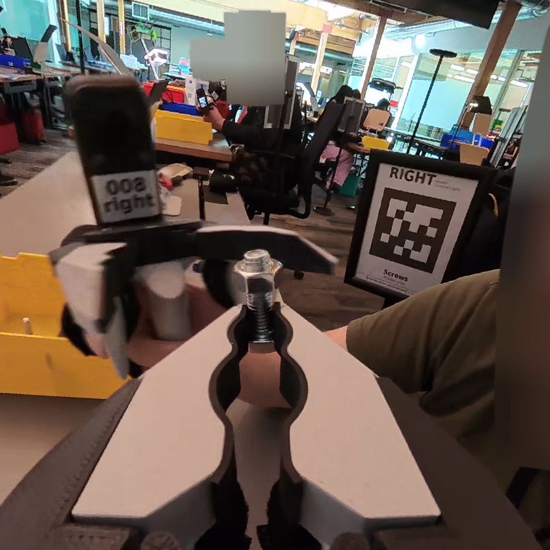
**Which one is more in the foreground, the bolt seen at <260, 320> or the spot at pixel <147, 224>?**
bolt seen at <260, 320>

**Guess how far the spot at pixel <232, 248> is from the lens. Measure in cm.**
19.7

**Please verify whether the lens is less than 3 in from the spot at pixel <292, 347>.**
No.

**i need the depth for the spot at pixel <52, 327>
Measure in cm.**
57.3

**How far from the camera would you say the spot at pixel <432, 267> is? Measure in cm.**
82.9

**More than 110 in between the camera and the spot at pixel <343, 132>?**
Yes.

